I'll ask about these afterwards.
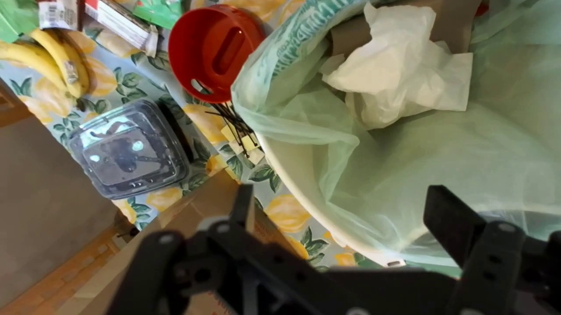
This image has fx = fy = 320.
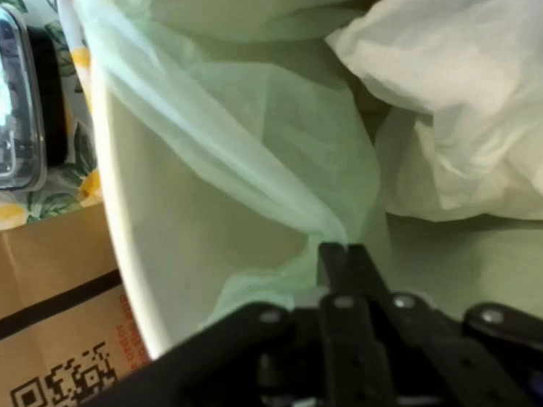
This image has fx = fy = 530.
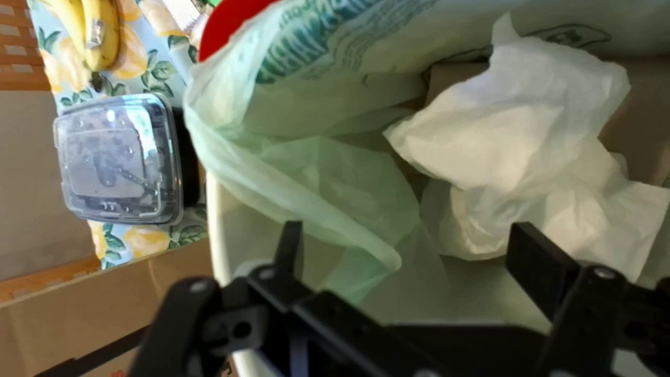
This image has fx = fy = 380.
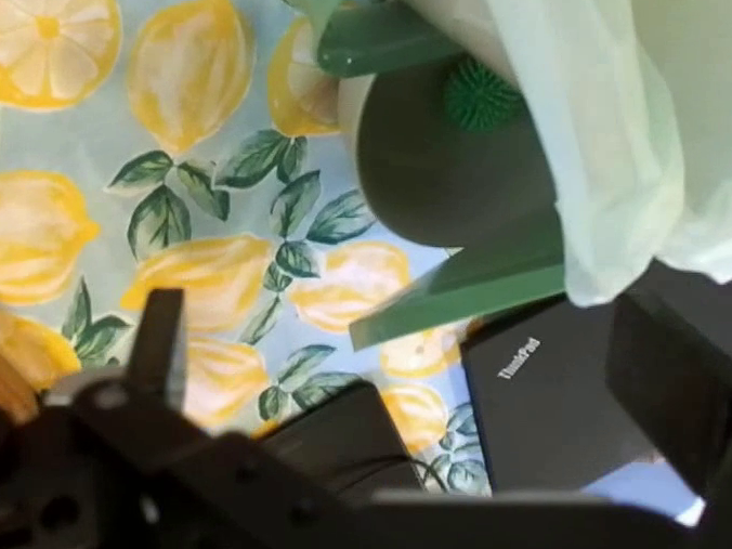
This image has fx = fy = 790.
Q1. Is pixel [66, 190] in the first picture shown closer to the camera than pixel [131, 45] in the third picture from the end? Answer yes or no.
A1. no

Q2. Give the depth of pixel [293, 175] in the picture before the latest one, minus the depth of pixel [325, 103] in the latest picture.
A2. -231 millimetres

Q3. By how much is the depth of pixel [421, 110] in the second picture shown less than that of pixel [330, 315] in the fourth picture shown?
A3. 274 millimetres

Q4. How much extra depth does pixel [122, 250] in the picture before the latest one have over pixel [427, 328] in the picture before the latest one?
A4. roughly 476 millimetres

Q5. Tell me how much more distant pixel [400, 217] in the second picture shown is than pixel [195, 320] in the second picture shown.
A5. roughly 110 millimetres

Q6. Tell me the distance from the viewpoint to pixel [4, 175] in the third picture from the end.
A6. roughly 433 millimetres

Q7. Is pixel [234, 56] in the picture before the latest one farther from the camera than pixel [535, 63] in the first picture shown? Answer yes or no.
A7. no

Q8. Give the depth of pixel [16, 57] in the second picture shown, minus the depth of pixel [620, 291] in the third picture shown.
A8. 305 millimetres

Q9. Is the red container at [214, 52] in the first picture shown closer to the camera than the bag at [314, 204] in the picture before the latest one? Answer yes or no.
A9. no

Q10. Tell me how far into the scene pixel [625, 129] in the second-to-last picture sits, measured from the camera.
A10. roughly 243 millimetres

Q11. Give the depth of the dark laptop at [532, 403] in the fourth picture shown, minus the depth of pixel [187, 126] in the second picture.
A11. 432 millimetres

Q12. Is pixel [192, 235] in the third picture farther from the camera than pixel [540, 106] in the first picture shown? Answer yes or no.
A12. yes

